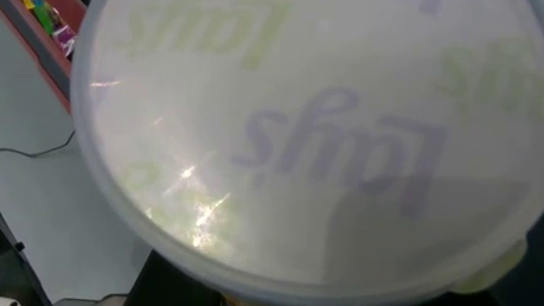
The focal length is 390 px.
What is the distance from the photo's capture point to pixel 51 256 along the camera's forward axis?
122.0cm

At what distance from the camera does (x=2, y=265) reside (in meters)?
0.383

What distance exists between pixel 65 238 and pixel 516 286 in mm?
1306

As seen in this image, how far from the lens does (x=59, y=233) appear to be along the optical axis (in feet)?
4.115

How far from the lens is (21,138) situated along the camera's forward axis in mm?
1375

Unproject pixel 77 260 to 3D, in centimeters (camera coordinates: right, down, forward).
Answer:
(-62.2, 34.4, 121.2)

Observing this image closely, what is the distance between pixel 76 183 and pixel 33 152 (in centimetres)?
20.2

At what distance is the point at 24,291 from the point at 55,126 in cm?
118.8

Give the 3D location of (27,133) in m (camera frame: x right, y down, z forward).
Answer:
(-0.891, -0.071, 1.382)

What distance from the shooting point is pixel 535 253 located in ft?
0.909

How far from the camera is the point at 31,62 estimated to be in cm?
150.6

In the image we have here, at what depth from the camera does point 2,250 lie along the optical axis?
1.278ft

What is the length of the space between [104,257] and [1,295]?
0.904m

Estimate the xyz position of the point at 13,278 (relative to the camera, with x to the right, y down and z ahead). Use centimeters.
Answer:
(-25.9, 12.6, 37.7)

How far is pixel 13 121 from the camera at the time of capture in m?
1.400

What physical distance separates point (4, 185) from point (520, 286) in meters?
1.540

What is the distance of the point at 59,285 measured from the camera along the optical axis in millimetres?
1181
